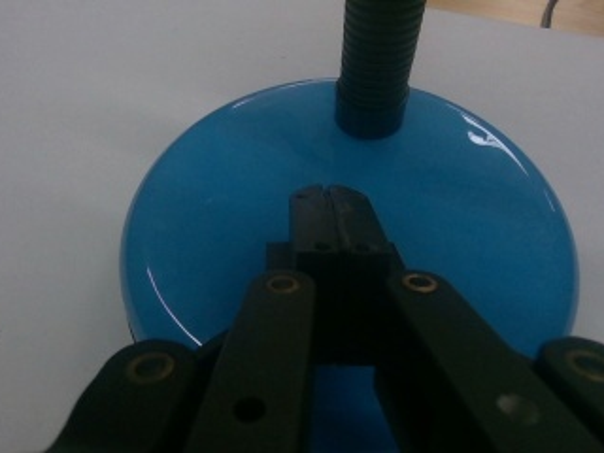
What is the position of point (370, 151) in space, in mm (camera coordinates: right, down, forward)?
(23, -25, 139)

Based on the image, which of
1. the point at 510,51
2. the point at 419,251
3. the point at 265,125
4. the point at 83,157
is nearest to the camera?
the point at 419,251

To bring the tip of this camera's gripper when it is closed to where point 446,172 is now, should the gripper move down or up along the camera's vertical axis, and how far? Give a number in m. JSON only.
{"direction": "up", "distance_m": 0.024}

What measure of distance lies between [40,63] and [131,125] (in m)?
0.083

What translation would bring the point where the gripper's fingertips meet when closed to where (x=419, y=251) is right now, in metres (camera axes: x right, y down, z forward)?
(0.026, 0.001, 0.003)

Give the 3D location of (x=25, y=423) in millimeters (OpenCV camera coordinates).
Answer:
(-79, 56, 115)

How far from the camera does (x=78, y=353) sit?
0.127m

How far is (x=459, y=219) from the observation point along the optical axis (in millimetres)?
123

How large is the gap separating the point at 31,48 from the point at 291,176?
20.0cm

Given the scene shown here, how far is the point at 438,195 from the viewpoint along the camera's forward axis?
0.423 feet

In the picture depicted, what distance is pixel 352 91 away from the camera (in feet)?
0.438

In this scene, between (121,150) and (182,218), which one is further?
(121,150)

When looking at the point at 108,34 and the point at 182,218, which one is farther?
the point at 108,34

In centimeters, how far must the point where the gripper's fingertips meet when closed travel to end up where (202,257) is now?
3.5

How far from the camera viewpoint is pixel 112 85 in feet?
0.685

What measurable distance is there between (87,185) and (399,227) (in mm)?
128

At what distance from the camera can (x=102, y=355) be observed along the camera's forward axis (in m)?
0.127

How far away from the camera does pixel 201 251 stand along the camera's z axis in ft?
0.383

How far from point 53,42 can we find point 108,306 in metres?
0.183

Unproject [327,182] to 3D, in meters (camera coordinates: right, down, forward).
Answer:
(0.008, -0.014, 0.126)

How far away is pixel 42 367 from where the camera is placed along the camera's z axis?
0.124m

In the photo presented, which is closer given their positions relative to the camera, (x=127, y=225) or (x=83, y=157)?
(x=127, y=225)

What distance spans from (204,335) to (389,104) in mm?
93

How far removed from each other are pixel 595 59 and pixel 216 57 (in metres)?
0.202

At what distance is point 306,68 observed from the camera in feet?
0.705

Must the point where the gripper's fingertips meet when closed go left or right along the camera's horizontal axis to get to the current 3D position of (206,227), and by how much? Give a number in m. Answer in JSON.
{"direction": "left", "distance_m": 0.035}

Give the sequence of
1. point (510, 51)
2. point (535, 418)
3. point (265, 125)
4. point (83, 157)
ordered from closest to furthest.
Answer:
point (535, 418) → point (265, 125) → point (83, 157) → point (510, 51)
